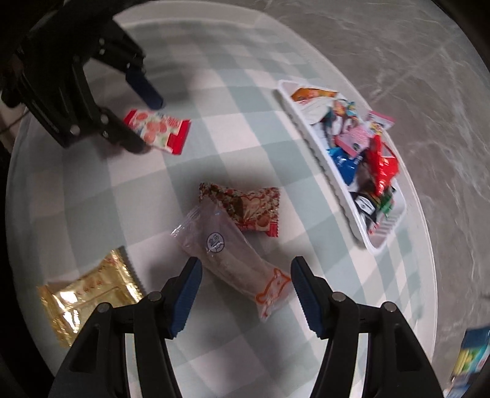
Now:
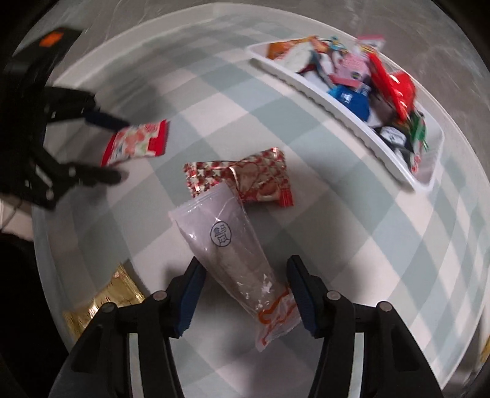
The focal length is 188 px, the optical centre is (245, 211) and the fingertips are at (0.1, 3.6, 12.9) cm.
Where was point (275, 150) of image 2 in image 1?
[274, 189]
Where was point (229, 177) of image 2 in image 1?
[238, 205]
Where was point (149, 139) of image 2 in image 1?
[169, 133]
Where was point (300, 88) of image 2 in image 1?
[307, 138]
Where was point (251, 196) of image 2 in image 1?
[250, 225]
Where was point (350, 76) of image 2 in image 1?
[351, 146]
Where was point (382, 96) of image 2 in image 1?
[369, 169]
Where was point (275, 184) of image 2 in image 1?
[268, 218]
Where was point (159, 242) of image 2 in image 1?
[156, 239]
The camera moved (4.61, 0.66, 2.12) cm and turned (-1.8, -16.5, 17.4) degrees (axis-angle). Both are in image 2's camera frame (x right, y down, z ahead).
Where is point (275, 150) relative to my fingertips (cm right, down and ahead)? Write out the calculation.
Same point in image 1: (274, 189)
Lens distortion: small
Corrected for the turn = (274, 189) rotated by (1.8, 16.5, -17.4) degrees = (323, 164)
Parallax in x = 323 - 275 = 48 px
Pixels from centre = 323 - 245 = 78 px
Depth = (focal length * move right - pixels from centre * move ahead) / parallax = (188 * 4.61 - 78 * 2.12) / 48 = (866.68 - 165.36) / 48 = 701.32 / 48 = 14.6 cm
Right of the camera: about 2.5 cm
Down from the camera: about -5.0 cm
From the fingertips = (right, down, depth) - fingertips = (2.5, -5.0, 14.6) - (0.1, 3.6, 12.9) = (2.4, -8.6, 1.7) cm
Would the fingertips close on that exact spot? no
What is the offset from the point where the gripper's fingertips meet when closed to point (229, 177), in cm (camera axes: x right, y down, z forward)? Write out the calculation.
Same point in image 1: (238, 205)
Lens distortion: small
Corrected for the turn = (238, 205) rotated by (1.8, 16.5, -17.4) degrees = (290, 193)
Parallax in x = 290 - 229 = 61 px
Pixels from centre = 290 - 245 = 45 px
Depth = (focal length * move right - pixels from centre * move ahead) / parallax = (188 * 4.61 - 45 * 2.12) / 61 = (866.68 - 95.4) / 61 = 771.28 / 61 = 12.6 cm
Right of the camera = (x - centre x) * depth / focal length = (229 - 245) * 12.6 / 188 = -1.1 cm
Down from the camera = (y - centre y) * depth / focal length = (177 - 211) * 12.6 / 188 = -2.3 cm
From the fingertips = (right, down, depth) - fingertips = (-1.1, -2.3, 12.6) - (0.1, 3.6, 12.9) = (-1.2, -5.9, -0.3) cm
Would the fingertips close on that exact spot? no
